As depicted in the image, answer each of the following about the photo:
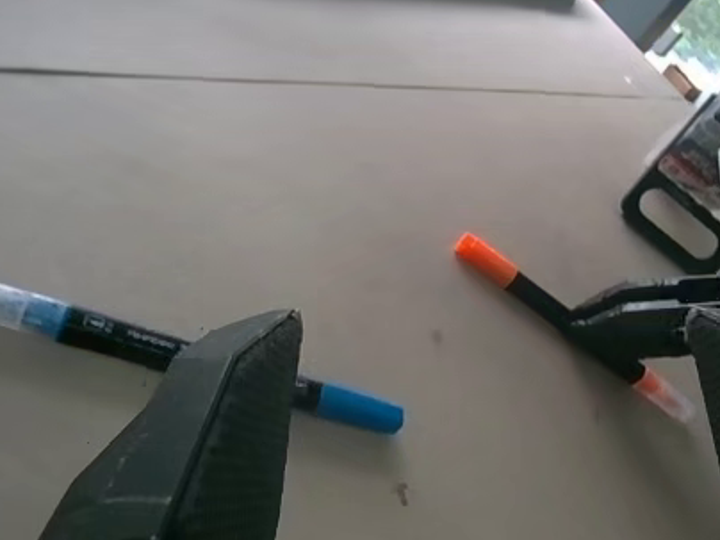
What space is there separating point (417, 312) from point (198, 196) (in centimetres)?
9.6

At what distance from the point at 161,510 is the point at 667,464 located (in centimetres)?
28.0

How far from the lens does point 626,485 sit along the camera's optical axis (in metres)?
0.27

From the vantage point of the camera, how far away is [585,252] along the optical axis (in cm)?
37.6

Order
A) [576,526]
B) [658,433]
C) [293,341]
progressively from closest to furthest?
[293,341] → [576,526] → [658,433]

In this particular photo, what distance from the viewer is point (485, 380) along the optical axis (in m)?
0.28

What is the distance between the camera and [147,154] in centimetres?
27.8

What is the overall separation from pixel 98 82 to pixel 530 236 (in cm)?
21.1

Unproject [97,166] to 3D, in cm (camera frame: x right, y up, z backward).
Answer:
(-9.3, 3.7, -26.2)

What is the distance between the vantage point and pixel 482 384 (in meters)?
0.27

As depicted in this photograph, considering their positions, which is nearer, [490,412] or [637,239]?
[490,412]

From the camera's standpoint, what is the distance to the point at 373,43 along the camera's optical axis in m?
0.42

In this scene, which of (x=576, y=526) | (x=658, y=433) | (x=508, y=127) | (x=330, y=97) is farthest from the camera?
(x=508, y=127)

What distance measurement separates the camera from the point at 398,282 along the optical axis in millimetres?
293

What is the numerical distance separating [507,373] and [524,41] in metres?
0.34

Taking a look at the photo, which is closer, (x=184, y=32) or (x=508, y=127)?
(x=184, y=32)

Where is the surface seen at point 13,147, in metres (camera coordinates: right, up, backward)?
(-0.116, 0.041, -0.250)

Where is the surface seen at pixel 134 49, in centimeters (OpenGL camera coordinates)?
(-9.6, 9.5, -31.6)

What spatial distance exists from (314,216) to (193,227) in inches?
2.13

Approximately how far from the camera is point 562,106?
49.3 centimetres

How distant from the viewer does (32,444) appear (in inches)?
7.35

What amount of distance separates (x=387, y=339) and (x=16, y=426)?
0.419 feet

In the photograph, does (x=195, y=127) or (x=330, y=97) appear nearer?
(x=195, y=127)
